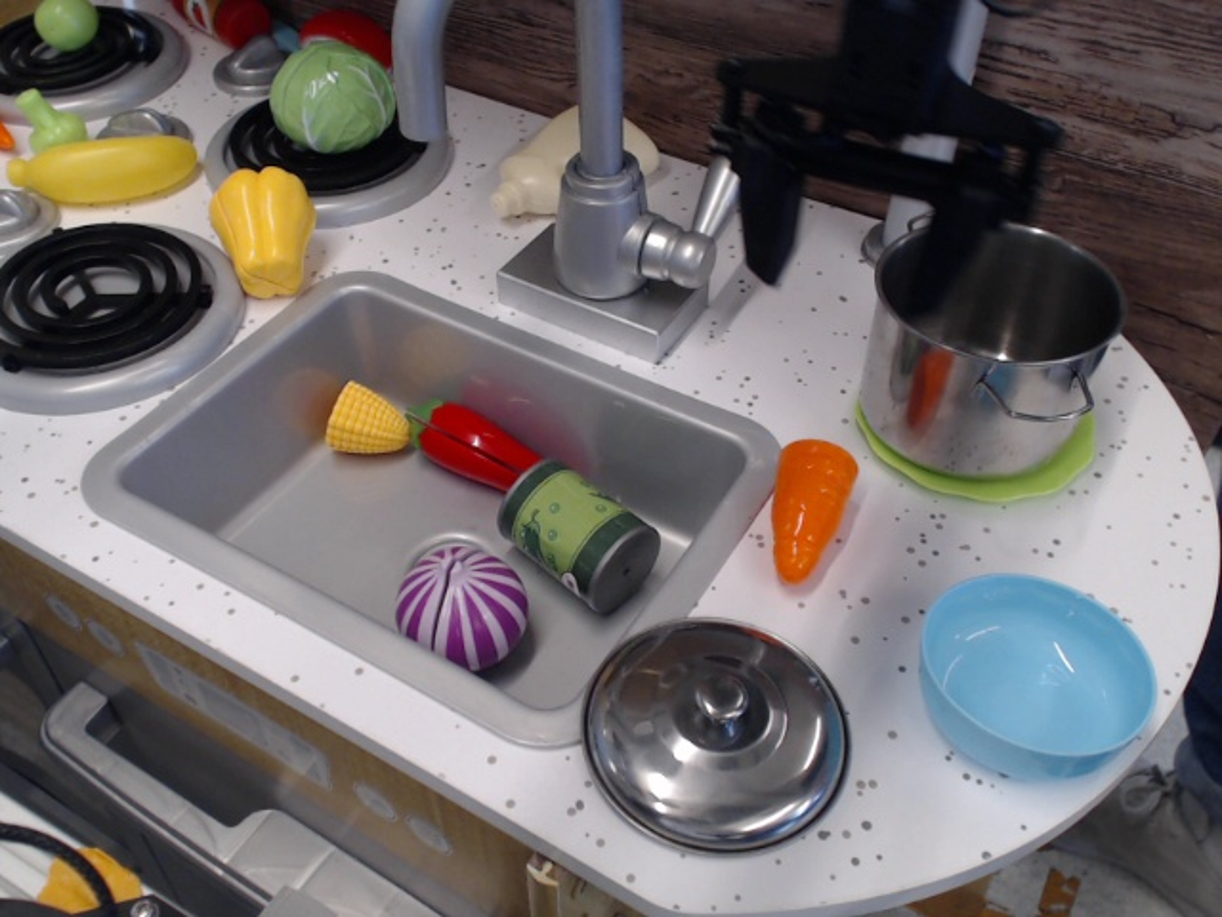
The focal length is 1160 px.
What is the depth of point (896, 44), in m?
0.321
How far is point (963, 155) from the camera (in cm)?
35.6
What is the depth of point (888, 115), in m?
0.335
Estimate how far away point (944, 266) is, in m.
0.357
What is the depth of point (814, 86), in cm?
34.9
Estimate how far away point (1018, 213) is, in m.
0.346
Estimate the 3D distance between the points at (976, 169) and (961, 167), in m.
0.010
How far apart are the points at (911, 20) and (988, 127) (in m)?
0.040
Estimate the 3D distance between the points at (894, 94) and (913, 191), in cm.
3.5
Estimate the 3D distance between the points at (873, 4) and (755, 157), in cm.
5.8
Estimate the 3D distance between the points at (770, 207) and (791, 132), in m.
0.024
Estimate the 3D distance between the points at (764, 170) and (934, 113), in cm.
5.2
